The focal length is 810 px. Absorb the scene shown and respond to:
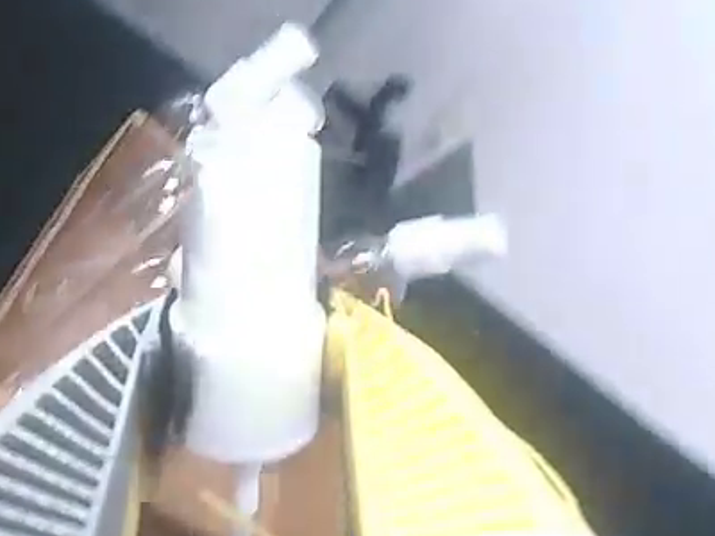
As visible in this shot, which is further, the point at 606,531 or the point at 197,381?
the point at 606,531

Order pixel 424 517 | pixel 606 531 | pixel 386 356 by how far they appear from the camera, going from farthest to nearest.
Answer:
pixel 606 531
pixel 386 356
pixel 424 517

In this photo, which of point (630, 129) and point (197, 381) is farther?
point (630, 129)

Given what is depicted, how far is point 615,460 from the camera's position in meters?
0.609

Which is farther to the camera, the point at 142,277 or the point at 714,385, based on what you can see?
the point at 714,385

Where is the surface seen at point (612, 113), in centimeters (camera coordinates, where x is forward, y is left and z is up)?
(112.4, -34.3, 21.0)

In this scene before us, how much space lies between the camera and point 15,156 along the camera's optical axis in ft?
1.277

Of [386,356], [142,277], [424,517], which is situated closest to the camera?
[424,517]

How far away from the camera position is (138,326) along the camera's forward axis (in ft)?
0.394

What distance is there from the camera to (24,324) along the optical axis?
31.8 centimetres

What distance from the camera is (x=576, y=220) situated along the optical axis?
3.655ft

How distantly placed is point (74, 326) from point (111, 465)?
25.7 cm

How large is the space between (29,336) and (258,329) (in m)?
0.230

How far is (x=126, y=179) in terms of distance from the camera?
1.275 feet

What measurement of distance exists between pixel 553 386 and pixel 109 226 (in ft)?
1.186

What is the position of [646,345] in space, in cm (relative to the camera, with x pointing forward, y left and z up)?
(99.7, -33.6, -8.9)

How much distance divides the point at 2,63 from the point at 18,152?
0.207ft

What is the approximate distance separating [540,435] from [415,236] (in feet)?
0.796

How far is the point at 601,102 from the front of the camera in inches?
44.91

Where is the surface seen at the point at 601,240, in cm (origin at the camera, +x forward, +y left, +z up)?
(107.9, -31.2, 3.7)

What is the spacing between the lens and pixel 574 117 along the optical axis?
1.163 m

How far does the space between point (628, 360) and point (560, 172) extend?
284mm

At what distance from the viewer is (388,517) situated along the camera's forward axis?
90 millimetres
